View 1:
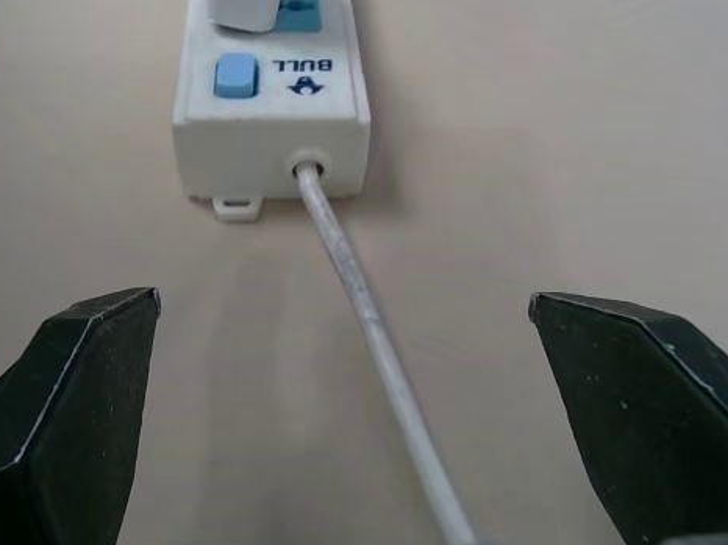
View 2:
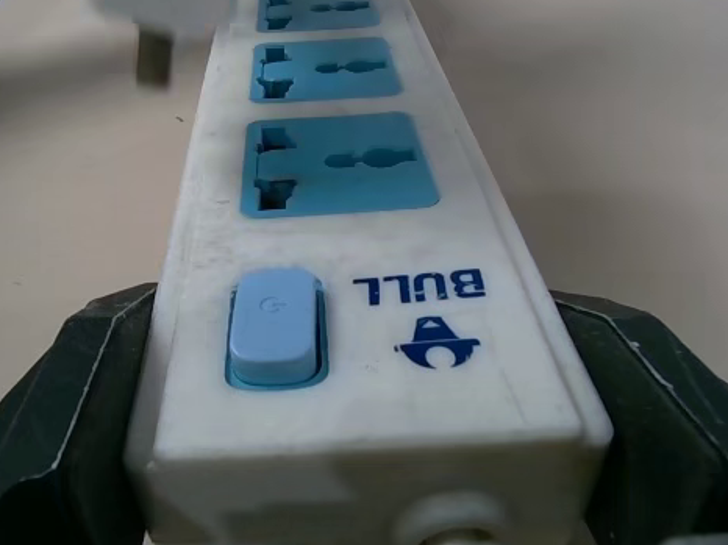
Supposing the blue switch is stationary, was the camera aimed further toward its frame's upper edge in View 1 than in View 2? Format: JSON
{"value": "no"}
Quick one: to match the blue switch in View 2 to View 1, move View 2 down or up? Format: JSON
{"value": "up"}
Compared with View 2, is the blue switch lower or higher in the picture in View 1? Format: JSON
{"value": "higher"}
